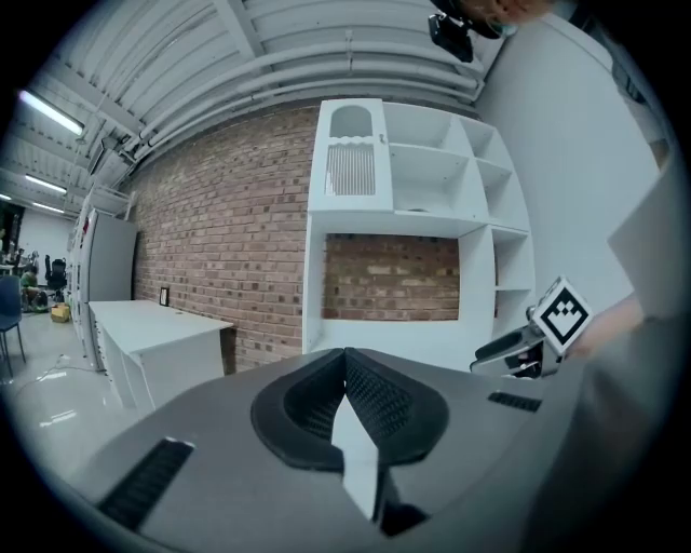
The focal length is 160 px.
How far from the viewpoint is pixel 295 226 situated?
89.9 centimetres

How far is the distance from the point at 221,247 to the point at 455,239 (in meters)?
1.449

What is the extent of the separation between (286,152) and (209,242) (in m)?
0.819

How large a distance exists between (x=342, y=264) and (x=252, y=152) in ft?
3.609

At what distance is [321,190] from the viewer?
55.5cm

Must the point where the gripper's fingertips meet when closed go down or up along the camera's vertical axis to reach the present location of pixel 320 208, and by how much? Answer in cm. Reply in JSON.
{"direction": "up", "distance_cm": 27.5}

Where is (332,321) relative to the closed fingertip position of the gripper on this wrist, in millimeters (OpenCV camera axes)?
(-61, 189, 660)

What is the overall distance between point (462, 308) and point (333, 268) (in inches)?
27.34

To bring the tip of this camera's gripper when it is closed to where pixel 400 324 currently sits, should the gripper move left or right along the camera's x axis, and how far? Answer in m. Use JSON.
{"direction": "right", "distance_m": 0.267}

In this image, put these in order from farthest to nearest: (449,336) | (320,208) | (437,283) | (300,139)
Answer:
1. (300,139)
2. (437,283)
3. (449,336)
4. (320,208)

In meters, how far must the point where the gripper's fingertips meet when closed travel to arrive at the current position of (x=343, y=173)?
0.619

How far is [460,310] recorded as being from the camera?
27.71 inches

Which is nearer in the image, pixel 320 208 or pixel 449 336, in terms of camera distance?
pixel 320 208

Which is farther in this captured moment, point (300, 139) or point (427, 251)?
point (300, 139)

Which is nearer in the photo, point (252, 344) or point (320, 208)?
point (320, 208)

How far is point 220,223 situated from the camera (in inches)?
37.22

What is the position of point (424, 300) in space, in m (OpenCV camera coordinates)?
(0.437, 0.156, 0.809)

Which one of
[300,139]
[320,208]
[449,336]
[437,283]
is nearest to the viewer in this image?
[320,208]

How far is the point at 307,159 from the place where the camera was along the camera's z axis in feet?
3.040

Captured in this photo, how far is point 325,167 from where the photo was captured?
56.1 cm

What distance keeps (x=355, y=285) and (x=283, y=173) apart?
85.0cm

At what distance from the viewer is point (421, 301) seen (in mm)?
810

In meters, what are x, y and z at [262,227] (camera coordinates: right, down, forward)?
(-0.486, -0.269, 0.915)

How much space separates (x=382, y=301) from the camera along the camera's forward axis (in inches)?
32.58

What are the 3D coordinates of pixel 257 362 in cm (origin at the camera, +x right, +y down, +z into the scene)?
(-52.4, 55.9, 85.8)

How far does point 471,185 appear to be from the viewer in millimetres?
574

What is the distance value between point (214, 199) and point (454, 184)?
156.6 centimetres
